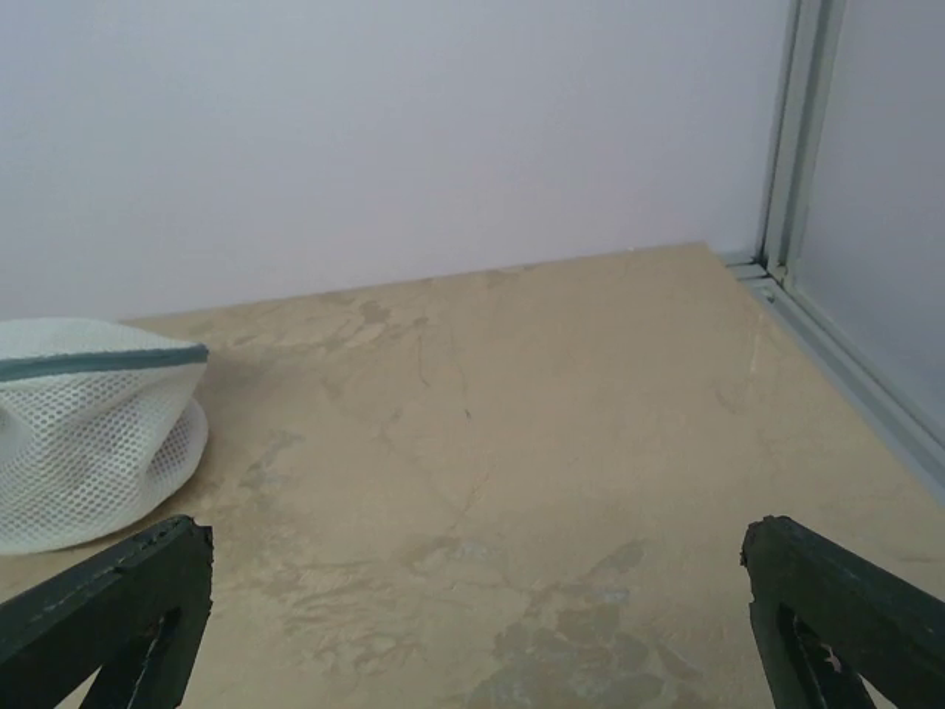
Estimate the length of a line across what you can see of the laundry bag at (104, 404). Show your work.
Physical size ≈ 13.0 cm
Edges: (104, 322), (104, 533)
Size in pixels = 533 − 322 = 211 px
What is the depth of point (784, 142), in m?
0.507
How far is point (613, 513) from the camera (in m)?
0.318
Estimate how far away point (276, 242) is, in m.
0.572
